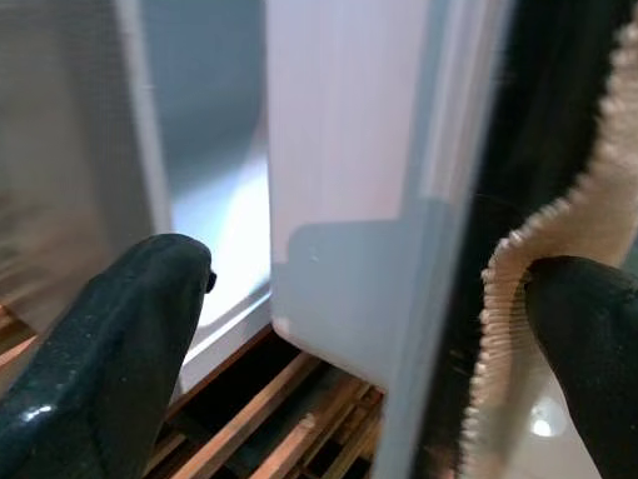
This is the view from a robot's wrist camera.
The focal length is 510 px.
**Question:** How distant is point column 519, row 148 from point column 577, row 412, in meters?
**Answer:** 0.047 meters

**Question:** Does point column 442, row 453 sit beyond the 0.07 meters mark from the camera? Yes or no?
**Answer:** yes

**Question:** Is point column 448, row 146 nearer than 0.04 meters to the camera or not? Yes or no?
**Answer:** no

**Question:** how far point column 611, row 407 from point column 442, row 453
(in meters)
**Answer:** 0.064 meters

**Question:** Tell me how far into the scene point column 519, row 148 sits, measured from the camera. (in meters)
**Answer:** 0.094 meters

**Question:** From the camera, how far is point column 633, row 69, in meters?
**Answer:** 0.079 meters

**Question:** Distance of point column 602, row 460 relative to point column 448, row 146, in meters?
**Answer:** 0.064 meters

